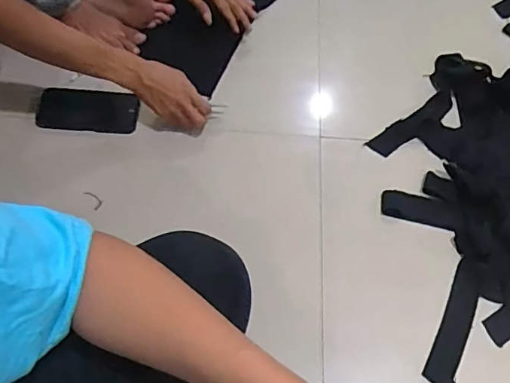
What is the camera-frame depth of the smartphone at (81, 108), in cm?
83.4
